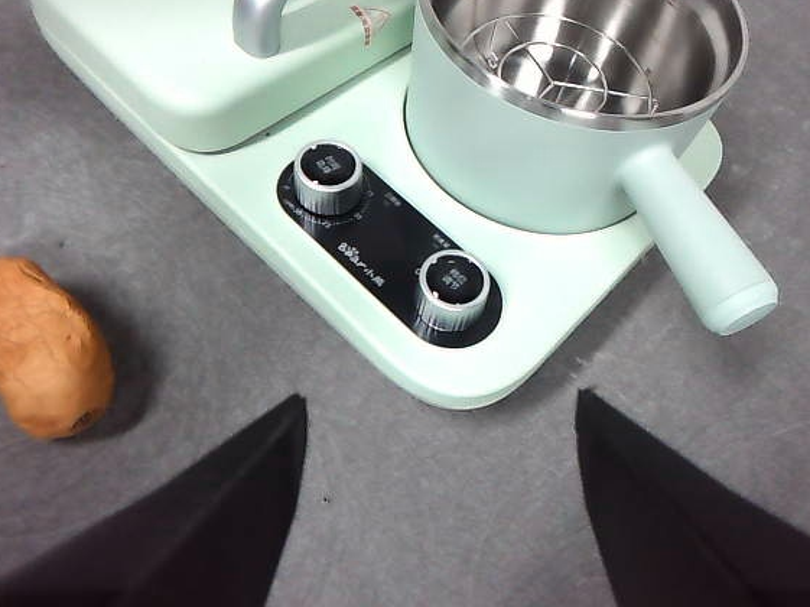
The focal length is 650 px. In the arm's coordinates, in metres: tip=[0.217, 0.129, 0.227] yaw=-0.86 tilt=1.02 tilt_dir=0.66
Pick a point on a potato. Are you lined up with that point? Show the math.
Potato: pixel (39, 347)
Spot straight below the gripper: below the picture
Gap right in the picture ≈ -0.158 m
Gap up in the picture ≈ 0.086 m
Picture right, in the arm's axes = (cos(yaw), sin(yaw)) = (cos(-0.86), sin(-0.86)) = (0.652, -0.758)
Picture up, in the arm's axes = (-sin(yaw), cos(yaw)) = (0.758, 0.652)
Move = gap right · picture right + gap up · picture up = -0.158 · (0.652, -0.758) + 0.086 · (0.758, 0.652) = (-0.038, 0.176) m
Target = tip + move = (0.217, 0.129) + (-0.038, 0.176) = (0.179, 0.305) m
Distance to move = √((-0.038)² + 0.176²) = 0.180 m
Lined up (within 0.02 m)? 0.180 ≥ 0.02, so no
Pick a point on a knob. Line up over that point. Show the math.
Knob: pixel (328, 166)
Spot straight below the gripper: below the picture
Gap right in the picture ≈ -0.044 m
Gap up in the picture ≈ 0.175 m
Picture right, in the arm's axes = (cos(yaw), sin(yaw)) = (cos(-0.86), sin(-0.86)) = (0.652, -0.758)
Picture up, in the arm's axes = (-sin(yaw), cos(yaw)) = (0.758, 0.652)
Move = gap right · picture right + gap up · picture up = -0.044 · (0.652, -0.758) + 0.175 · (0.758, 0.652) = (0.104, 0.147) m
Target = tip + move = (0.217, 0.129) + (0.104, 0.147) = (0.321, 0.276) m
Distance to move = √(0.104² + 0.147²) = 0.180 m
Lined up before the move (within 0.02 m)? 0.180 ≥ 0.02, so no
